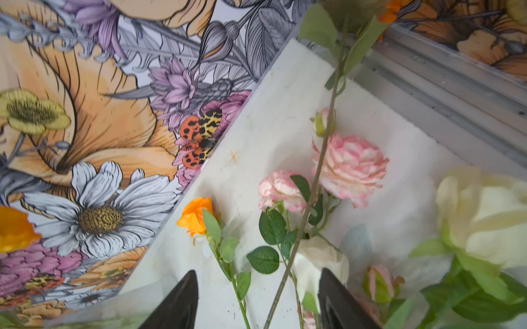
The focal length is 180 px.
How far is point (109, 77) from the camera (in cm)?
24.4
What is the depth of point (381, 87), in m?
0.222
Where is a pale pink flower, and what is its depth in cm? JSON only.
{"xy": [355, 162], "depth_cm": 16.7}
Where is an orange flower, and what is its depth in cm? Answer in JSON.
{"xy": [191, 221], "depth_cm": 33.3}
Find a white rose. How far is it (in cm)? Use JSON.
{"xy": [317, 255], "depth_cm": 16.2}
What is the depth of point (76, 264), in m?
0.471
